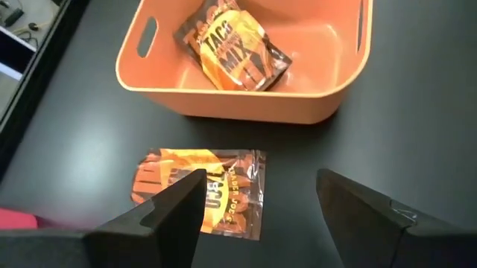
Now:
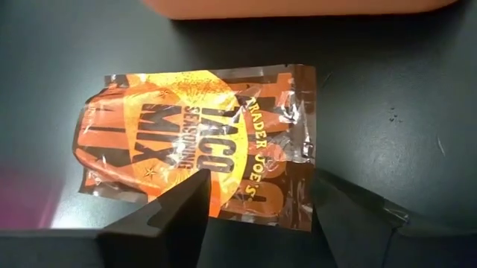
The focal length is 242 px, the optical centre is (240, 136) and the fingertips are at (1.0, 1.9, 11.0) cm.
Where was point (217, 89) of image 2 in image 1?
[212, 161]
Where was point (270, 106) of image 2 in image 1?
[241, 172]
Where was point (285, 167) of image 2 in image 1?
[247, 206]
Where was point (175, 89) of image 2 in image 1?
[189, 159]
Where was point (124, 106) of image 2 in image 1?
[160, 168]
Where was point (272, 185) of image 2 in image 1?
[240, 216]
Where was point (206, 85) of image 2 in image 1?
[206, 158]
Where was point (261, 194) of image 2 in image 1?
[235, 220]
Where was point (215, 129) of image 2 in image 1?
[210, 183]
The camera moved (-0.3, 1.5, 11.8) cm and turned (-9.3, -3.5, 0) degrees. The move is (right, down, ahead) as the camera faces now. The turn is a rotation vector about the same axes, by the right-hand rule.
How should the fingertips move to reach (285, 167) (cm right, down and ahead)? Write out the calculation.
Match in image 1: (247, 206)
Lens distortion: small, but the point shifts too little to triangulate reliably
Depth by eye ~ 9.8 cm
Right of the camera = (x - centre x) * depth / focal length = (285 - 240) * 9.8 / 242 = 1.8 cm
Down from the camera = (y - centre y) * depth / focal length = (167 - 136) * 9.8 / 242 = 1.3 cm
From the fingertips = (right, down, depth) - fingertips = (1.8, 1.3, 9.8) - (1.0, 1.9, 11.0) = (0.8, -0.6, -1.2) cm
Would closing now pinch that exact spot? yes
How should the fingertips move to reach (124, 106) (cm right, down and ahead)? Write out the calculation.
Match in image 1: (160, 168)
Lens distortion: small
With the camera's turn undone = (160, 168) rotated by (9.3, 3.5, 0) degrees = (177, 128)
Parallax in x = 177 - 124 = 53 px
Pixels from centre = 177 - 240 = -63 px
Depth = (focal length * move right - pixels from centre * move ahead) / parallax = (242 * (-0.3) - (-63) * 11.8) / 53 = (-72.6 - (-743.4)) / 53 = 670.8 / 53 = 12.7 cm
Right of the camera = (x - centre x) * depth / focal length = (124 - 240) * 12.7 / 242 = -6.1 cm
Down from the camera = (y - centre y) * depth / focal length = (106 - 136) * 12.7 / 242 = -1.6 cm
From the fingertips = (right, down, depth) - fingertips = (-6.1, -1.6, 12.7) - (1.0, 1.9, 11.0) = (-7.1, -3.5, 1.7) cm
Would closing now pinch that exact spot? no
